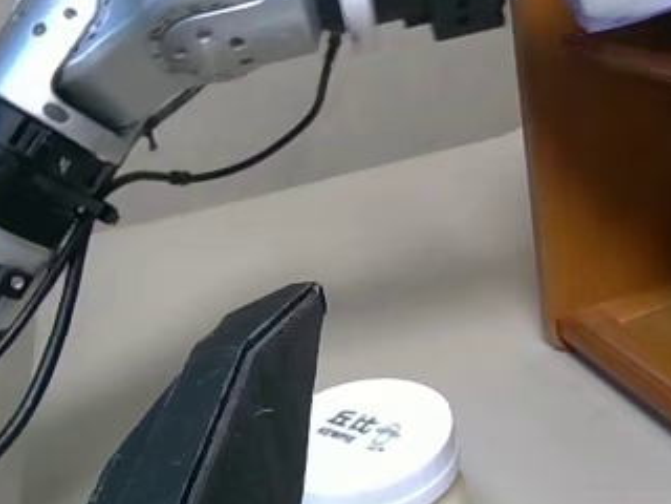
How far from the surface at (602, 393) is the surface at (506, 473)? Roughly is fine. Going straight from the surface at (506, 473) to the surface at (602, 393) covers 78 mm.
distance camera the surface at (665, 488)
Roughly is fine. The depth of the surface at (665, 488) is 318 mm.
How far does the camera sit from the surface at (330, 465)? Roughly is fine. The surface at (330, 465) sits 225 mm from the camera.
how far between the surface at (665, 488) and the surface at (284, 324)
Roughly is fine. The straight-line distance between the surface at (665, 488) and the surface at (284, 324) is 275 mm.
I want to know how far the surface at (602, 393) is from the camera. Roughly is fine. The distance between the lens and the surface at (602, 393) is 387 mm.
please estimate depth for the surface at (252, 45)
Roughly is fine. The depth of the surface at (252, 45) is 297 mm.
